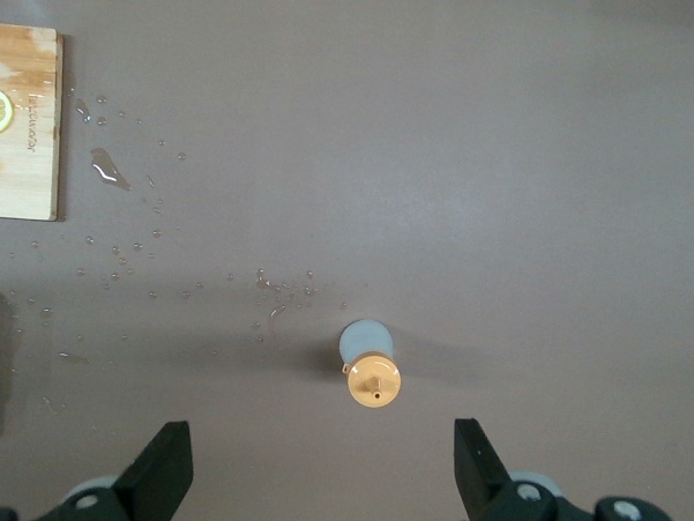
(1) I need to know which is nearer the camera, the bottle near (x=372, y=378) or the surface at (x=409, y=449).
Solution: bottle near (x=372, y=378)
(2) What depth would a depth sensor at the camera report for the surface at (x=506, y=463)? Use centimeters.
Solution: 61.5
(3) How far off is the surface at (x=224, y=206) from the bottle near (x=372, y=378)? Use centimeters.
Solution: 30.5
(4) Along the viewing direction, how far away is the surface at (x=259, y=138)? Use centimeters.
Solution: 58.9
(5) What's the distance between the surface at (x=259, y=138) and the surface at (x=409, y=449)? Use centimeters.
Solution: 46.8
